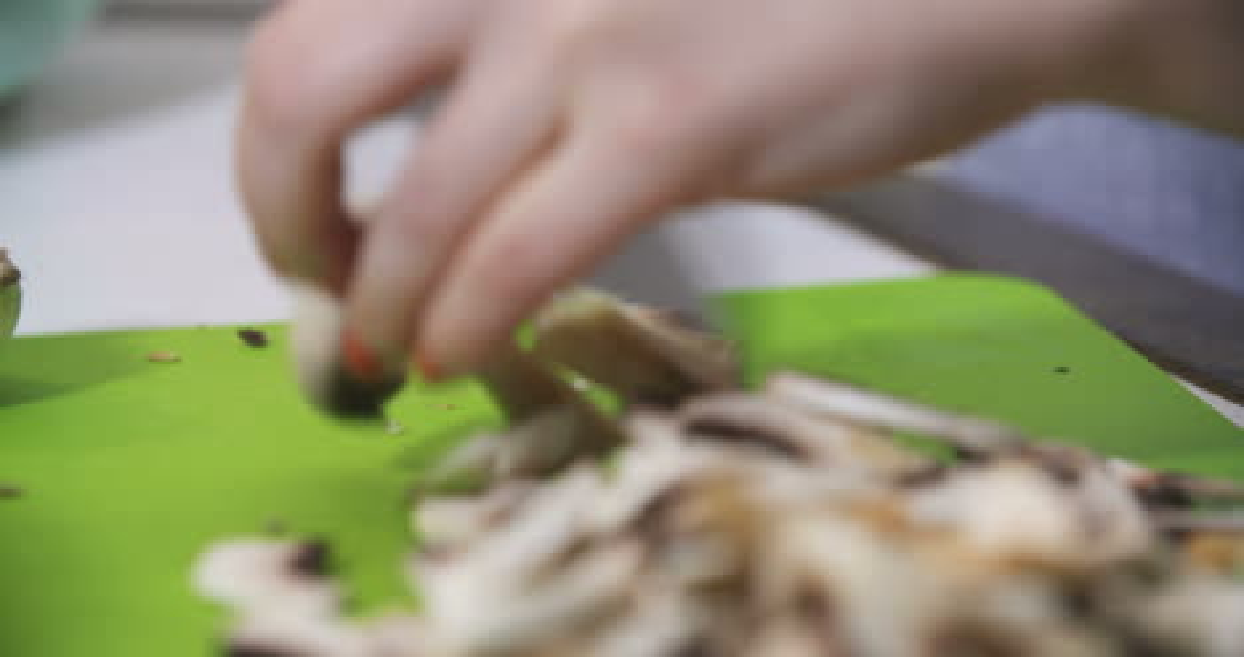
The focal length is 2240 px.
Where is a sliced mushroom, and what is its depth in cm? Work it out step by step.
Position in the image: (894, 413)
Edge pixels: (766, 381), (1019, 445)
Span in the image = sqrt((1019 - 766)^2 + (445 - 381)^2) = 261 px
True span ≈ 4.5 cm
Depth = focal length * true span / span in the image = 2240 * 4.5 / 261 = 38.6 cm
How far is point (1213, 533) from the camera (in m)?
0.362
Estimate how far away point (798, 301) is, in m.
0.511
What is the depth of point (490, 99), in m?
0.332
